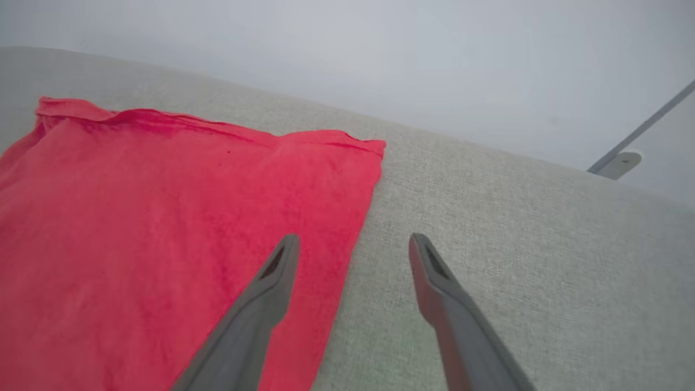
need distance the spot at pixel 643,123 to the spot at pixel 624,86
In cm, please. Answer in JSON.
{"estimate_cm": 8.3}
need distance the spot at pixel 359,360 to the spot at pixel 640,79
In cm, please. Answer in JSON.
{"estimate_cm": 45.8}
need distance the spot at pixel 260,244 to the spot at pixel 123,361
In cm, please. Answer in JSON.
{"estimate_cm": 10.2}
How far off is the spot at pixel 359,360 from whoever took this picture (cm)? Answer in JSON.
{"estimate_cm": 17.6}
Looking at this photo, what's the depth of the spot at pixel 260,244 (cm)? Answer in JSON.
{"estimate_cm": 19.6}
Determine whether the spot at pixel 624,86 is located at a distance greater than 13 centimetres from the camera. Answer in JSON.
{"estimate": true}
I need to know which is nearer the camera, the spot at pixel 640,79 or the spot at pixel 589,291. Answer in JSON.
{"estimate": "spot at pixel 589,291"}
